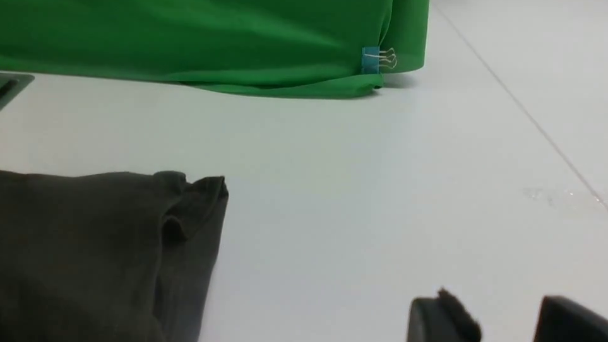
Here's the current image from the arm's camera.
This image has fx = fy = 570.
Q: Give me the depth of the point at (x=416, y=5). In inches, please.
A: About 25.2 inches
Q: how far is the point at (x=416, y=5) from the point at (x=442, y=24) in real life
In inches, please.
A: About 8.9 inches
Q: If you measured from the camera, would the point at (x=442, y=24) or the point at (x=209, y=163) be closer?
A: The point at (x=209, y=163)
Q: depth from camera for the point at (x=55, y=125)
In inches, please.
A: About 20.1 inches
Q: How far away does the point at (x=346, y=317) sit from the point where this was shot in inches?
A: About 13.3 inches
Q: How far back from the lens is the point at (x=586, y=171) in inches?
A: About 20.0 inches
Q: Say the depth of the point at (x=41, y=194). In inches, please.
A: About 15.2 inches
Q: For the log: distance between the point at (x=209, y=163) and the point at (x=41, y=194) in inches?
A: About 5.3 inches
